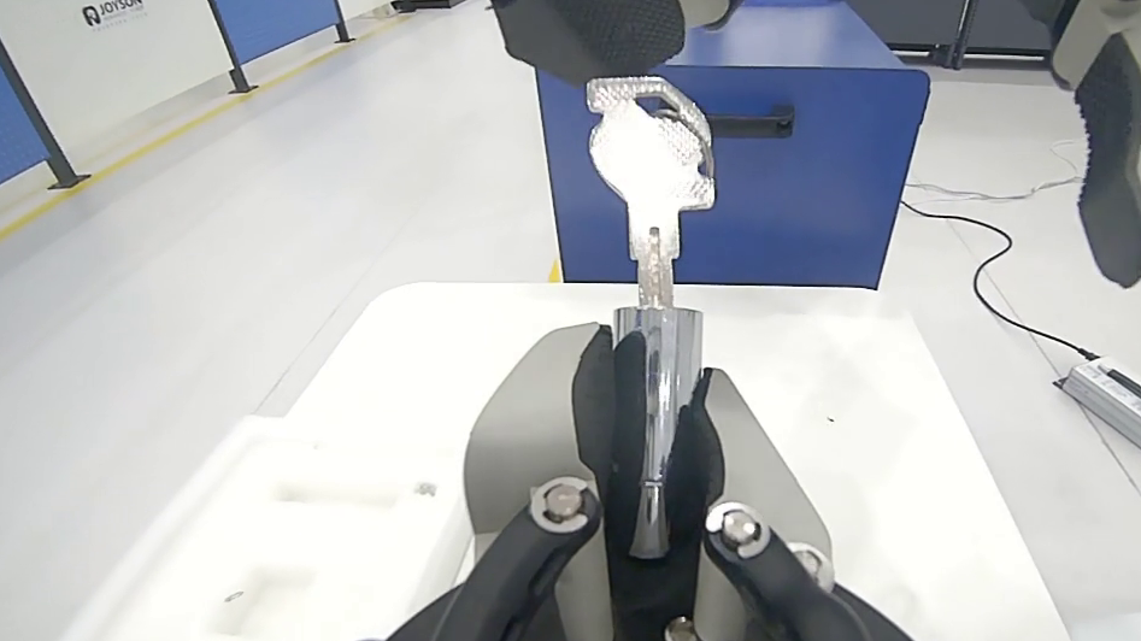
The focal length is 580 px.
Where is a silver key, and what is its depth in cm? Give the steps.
Position in the image: (657, 160)
Edge pixels: (646, 78), (660, 306)
Size in the image = √((660 − 646)² + (306 − 78)²) = 228 px
Real size ≈ 4.9 cm
Depth = focal length × real size / size in the image = 580 × 4.9 / 228 = 12.5 cm
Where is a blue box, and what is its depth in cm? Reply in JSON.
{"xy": [807, 205], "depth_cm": 65.6}
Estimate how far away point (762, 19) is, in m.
0.821
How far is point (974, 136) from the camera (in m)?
2.801
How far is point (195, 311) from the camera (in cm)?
172.9
